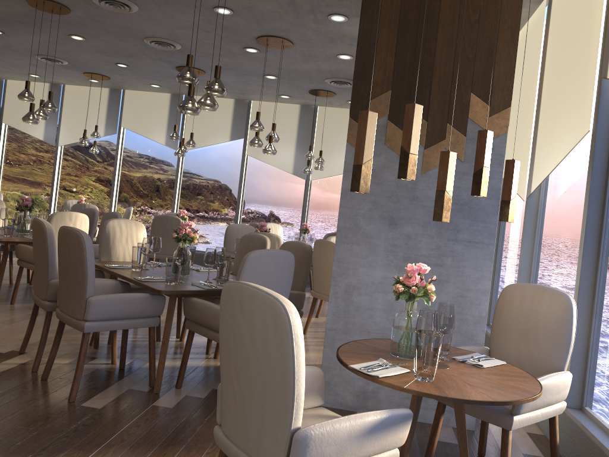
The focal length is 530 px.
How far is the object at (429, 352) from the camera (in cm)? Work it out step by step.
Endpoints: (429, 330), (426, 382)
Real span ≈ 19.8 cm
Span in the image = √((429 − 426)² + (382 − 330)²) = 52 px
Distance from the camera = focal length × real span ÷ span in the image = 530 × 19.8 ÷ 52 = 201.8 cm
